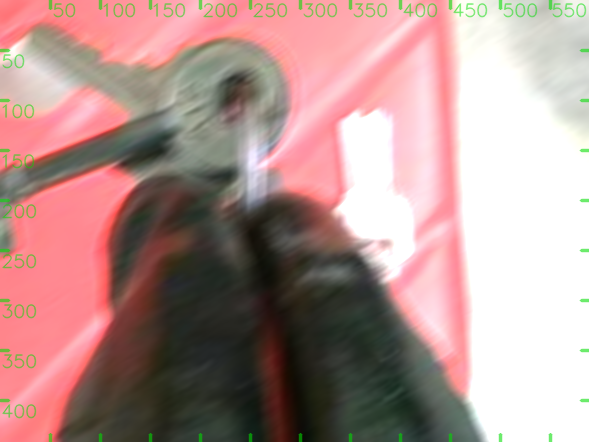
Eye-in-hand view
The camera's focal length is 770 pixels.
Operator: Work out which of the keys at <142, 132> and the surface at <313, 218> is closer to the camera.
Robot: surface at <313, 218>
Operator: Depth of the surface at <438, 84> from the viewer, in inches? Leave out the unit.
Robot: 10.4
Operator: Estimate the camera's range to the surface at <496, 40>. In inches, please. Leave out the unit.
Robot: 30.7
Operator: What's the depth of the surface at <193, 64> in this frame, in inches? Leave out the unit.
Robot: 4.3
